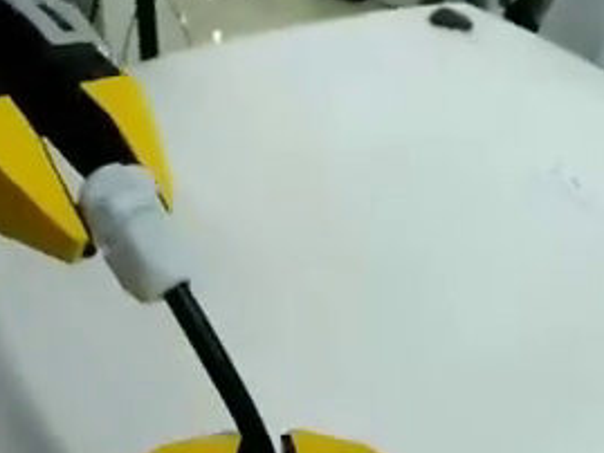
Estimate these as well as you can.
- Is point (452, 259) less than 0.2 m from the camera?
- no
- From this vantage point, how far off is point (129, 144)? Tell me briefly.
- About 0.122 m.
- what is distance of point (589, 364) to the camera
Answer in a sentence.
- Point (589, 364) sits about 0.316 m away.
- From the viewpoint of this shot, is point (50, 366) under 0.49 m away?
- yes
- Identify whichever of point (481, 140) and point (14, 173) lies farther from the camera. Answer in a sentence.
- Point (481, 140) is further.
